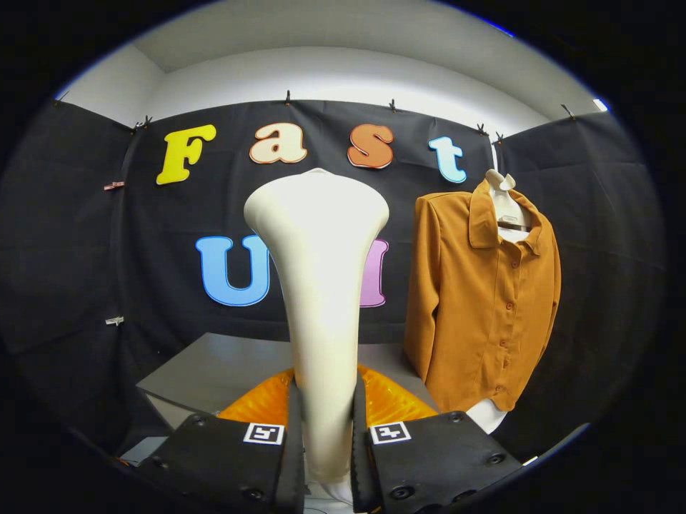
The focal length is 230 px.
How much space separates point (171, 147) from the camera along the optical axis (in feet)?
2.38

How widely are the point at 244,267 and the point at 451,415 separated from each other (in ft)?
2.83

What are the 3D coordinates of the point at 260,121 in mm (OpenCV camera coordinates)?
(-337, -670, 795)

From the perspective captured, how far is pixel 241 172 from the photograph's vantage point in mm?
798

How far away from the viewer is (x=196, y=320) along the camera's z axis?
78.7cm

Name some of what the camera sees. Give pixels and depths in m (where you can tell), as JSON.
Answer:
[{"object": "cream-white garment steamer", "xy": [319, 285], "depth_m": 0.106}, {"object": "rust-orange button-up shirt", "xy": [484, 300], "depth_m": 0.387}, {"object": "grey table", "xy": [217, 368], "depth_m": 0.377}, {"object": "white hanger form", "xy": [505, 203]}]

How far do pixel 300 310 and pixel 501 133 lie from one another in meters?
1.66

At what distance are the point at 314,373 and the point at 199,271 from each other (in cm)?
87.3

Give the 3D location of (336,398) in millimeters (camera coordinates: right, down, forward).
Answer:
(-2, 80, 95)

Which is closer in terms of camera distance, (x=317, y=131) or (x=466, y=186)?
(x=317, y=131)

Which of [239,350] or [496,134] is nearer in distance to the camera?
[239,350]

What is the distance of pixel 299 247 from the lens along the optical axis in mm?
108

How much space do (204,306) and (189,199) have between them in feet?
1.63

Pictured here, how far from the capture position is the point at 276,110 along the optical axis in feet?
2.63

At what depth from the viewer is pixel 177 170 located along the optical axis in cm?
74.4

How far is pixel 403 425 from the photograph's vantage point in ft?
0.20

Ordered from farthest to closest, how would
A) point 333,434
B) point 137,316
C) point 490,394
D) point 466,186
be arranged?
point 466,186, point 137,316, point 490,394, point 333,434

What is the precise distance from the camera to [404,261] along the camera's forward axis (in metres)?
0.94
